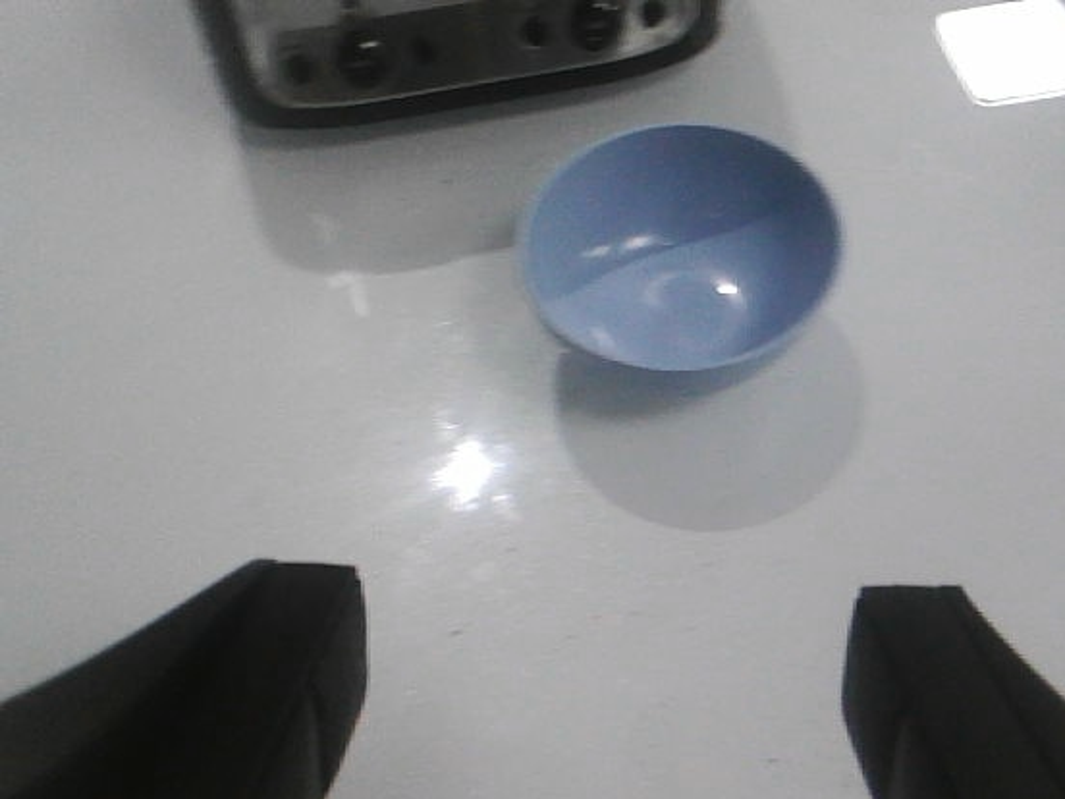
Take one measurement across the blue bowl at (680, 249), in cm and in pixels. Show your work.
Real span ≈ 13.1 cm
Opposite edges: (519, 247), (838, 247)
Span in pixels = 838 - 519 = 319 px
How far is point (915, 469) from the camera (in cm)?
39.2
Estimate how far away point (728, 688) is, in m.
0.348
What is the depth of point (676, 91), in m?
0.520
